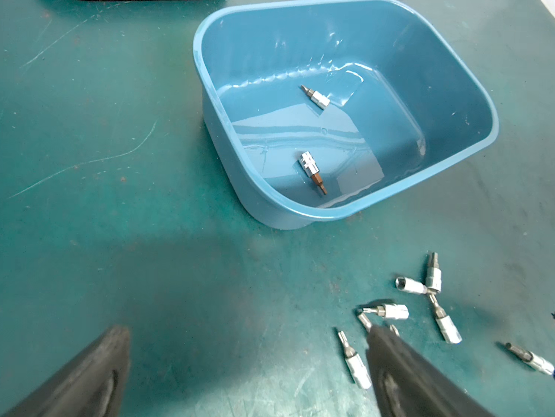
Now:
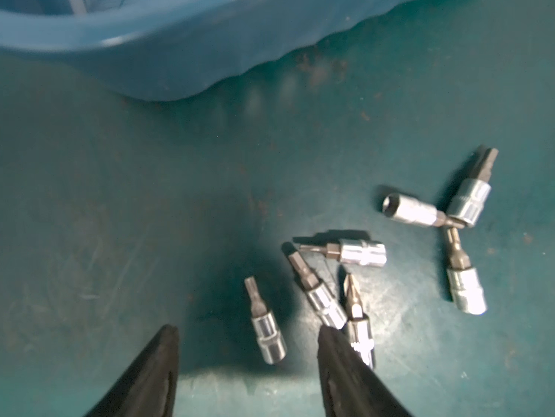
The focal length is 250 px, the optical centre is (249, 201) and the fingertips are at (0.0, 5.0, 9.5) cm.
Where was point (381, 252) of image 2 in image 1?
[405, 309]
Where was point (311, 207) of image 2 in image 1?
[361, 287]
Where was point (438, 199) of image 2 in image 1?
[419, 280]
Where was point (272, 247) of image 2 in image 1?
[347, 312]
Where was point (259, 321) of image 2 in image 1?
[351, 362]
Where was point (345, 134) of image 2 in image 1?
[368, 246]
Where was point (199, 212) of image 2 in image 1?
[305, 292]
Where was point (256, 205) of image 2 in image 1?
[334, 287]
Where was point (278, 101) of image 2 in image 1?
[334, 229]
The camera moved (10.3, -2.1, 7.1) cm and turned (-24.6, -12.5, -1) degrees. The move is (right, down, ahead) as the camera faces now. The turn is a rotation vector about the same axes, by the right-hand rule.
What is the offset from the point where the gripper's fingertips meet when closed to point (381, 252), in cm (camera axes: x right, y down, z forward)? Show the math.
Match in image 1: (405, 309)
Lens distortion: small
With the camera's turn undone = (405, 309) rotated by (24.6, 12.5, 1) degrees = (472, 207)
Disparity in x = 472 - 381 = 91 px
Pixels from centre = 472 - 249 = 223 px
Depth = (focal length * move right - pixels from centre * move ahead) / disparity = (250 * 10.3 - 223 * 7.1) / 91 = (2575 - 1583.3) / 91 = 991.7 / 91 = 10.9 cm
Right of the camera = (x - centre x) * depth / focal length = (381 - 249) * 10.9 / 250 = 5.8 cm
Down from the camera = (y - centre y) * depth / focal length = (252 - 201) * 10.9 / 250 = 2.2 cm
From the fingertips = (right, down, depth) - fingertips = (5.8, 2.2, 10.9) - (0.0, 5.0, 9.5) = (5.8, -2.8, 1.4) cm
Between the fingers? no
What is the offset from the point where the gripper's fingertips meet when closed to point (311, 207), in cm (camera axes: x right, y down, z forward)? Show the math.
Match in image 1: (361, 287)
Lens distortion: small
With the camera's turn undone = (361, 287) rotated by (24.6, 12.5, 1) degrees = (425, 182)
Disparity in x = 425 - 311 = 114 px
Pixels from centre = 425 - 249 = 176 px
Depth = (focal length * move right - pixels from centre * move ahead) / disparity = (250 * 10.3 - 176 * 7.1) / 114 = (2575 - 1249.6) / 114 = 1325.4 / 114 = 11.6 cm
Right of the camera = (x - centre x) * depth / focal length = (311 - 249) * 11.6 / 250 = 2.9 cm
Down from the camera = (y - centre y) * depth / focal length = (207 - 201) * 11.6 / 250 = 0.3 cm
From the fingertips = (right, down, depth) - fingertips = (2.9, 0.3, 11.6) - (0.0, 5.0, 9.5) = (2.9, -4.7, 2.1) cm
Between the fingers? no
